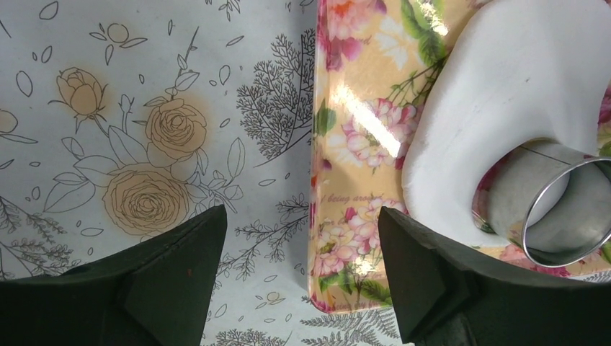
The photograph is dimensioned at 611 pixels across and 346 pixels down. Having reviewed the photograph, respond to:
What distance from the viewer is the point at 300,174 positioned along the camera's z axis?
16.6 cm

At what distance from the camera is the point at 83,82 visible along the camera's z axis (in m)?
0.13

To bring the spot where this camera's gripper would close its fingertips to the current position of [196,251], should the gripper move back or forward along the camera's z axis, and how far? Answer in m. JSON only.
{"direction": "back", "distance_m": 0.041}

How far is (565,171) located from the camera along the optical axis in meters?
0.15

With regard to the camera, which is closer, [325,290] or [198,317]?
[198,317]

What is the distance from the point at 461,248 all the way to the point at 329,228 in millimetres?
93

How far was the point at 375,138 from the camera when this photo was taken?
164mm

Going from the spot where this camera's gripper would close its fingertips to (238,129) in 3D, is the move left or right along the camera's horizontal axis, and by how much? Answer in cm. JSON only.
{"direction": "left", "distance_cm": 3.1}

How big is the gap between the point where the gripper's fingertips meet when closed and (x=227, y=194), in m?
0.04

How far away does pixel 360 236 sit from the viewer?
186 mm

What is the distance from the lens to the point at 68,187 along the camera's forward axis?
14.2cm

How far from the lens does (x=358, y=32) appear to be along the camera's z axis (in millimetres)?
143

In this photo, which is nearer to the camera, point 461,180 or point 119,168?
point 119,168

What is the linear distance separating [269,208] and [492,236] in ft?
0.49

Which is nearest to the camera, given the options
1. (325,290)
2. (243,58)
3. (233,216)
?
(243,58)

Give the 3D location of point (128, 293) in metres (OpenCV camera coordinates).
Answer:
(-0.040, 0.026, 0.068)

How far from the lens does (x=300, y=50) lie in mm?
144

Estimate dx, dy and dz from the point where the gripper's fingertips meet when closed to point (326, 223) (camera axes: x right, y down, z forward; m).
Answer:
(0.013, 0.008, 0.028)

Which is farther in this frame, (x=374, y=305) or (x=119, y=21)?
(x=374, y=305)

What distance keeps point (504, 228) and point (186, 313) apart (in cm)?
17.7

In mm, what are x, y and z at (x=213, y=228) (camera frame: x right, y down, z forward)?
(-39, 21, 128)

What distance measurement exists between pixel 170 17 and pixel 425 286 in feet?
0.46

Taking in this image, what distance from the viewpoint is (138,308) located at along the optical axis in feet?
0.24

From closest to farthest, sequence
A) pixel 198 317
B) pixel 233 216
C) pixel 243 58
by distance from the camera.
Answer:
pixel 198 317 → pixel 243 58 → pixel 233 216

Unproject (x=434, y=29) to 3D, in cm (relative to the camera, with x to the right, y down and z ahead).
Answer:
(6.2, -7.2, 15.0)

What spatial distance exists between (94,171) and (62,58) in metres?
0.05

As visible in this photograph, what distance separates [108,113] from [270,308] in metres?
0.14
